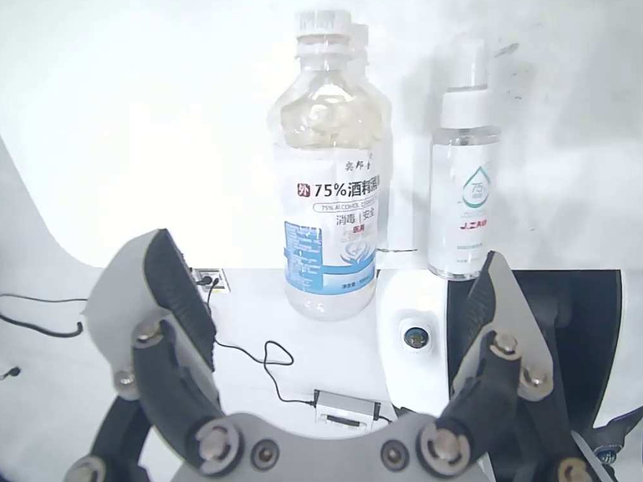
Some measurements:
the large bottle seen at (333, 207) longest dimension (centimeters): 17.8
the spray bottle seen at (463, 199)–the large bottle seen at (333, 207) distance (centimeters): 7.5
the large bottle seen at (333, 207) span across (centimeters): 6.3
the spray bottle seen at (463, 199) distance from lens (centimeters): 17.5
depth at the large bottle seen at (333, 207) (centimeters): 16.8
